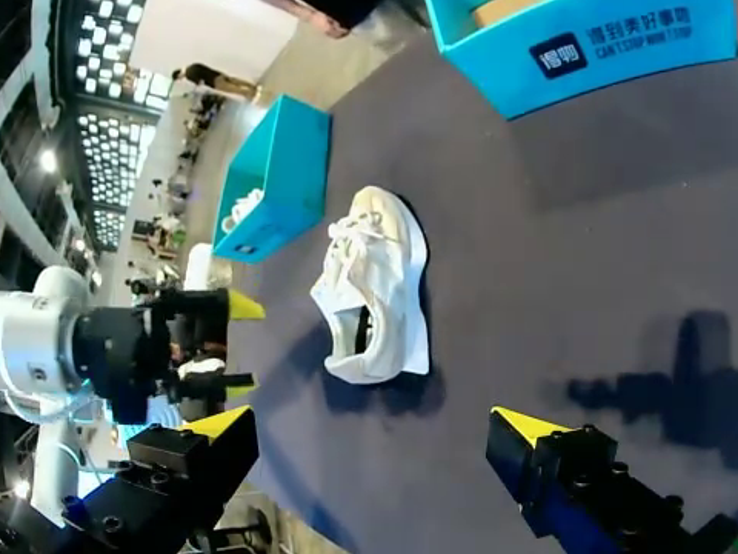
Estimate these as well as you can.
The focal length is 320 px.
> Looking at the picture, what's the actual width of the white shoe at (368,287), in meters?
Approx. 0.137 m.
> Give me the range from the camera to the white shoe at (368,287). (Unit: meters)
Approx. 0.370 m.
